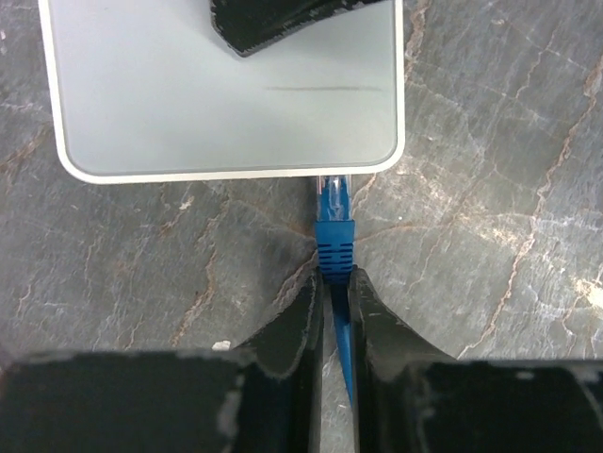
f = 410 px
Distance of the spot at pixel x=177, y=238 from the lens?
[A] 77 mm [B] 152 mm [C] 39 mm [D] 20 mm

B

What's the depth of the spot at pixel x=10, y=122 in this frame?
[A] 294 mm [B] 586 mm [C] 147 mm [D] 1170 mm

C

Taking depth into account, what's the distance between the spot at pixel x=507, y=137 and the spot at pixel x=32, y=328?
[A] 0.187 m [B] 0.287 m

A

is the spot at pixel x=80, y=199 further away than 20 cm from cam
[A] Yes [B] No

B

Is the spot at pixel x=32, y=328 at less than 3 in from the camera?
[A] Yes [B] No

B

